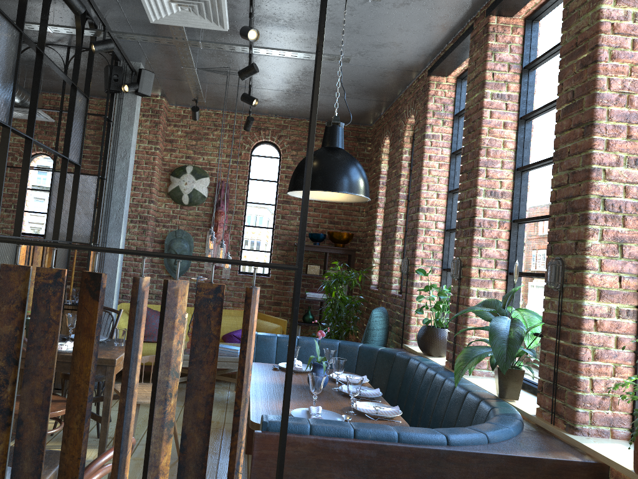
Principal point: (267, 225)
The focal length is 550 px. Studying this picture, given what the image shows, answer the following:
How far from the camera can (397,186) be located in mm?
5639

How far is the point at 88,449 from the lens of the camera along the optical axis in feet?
12.6

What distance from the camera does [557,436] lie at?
2.40m

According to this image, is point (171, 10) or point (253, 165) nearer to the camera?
point (171, 10)

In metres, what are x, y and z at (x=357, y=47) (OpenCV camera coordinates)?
(0.78, -1.53, 4.72)

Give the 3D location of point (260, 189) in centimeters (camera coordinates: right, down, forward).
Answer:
(-8, -48, 726)

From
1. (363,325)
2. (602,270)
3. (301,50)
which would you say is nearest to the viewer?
(602,270)

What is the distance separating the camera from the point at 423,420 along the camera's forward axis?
3475 millimetres

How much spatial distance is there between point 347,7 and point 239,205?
11.5ft

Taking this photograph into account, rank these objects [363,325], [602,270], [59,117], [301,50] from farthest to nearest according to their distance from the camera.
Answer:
[363,325] → [59,117] → [301,50] → [602,270]

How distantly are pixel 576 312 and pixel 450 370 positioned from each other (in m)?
1.37

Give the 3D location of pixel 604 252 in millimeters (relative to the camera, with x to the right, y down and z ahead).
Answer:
(1456, 116, 2371)

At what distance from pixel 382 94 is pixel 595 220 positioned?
3.81 metres

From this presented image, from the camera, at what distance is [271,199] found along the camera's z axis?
23.8ft

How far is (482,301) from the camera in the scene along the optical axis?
3.26 m

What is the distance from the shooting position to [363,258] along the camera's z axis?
6958mm

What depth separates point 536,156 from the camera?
11.3 feet

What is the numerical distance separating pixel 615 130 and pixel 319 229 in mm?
4816

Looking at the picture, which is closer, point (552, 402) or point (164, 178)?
point (552, 402)

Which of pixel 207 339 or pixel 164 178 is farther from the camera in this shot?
pixel 164 178

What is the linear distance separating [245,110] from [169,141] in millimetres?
1064

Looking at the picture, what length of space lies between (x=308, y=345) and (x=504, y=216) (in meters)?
1.84

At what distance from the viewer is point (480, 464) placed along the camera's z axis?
2077 mm
